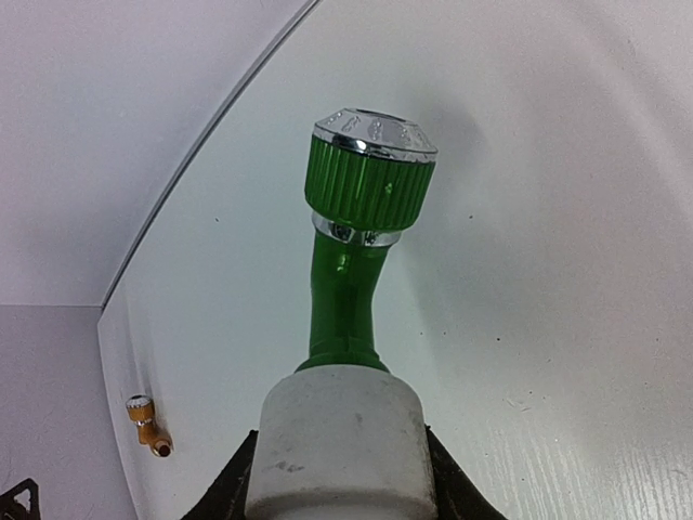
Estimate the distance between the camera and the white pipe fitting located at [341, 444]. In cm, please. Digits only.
6.9
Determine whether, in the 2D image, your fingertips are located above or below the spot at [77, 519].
above
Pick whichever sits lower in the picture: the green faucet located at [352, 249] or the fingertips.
the fingertips
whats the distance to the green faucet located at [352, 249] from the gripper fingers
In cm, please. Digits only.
5.8
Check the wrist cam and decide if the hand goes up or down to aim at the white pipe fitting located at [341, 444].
up
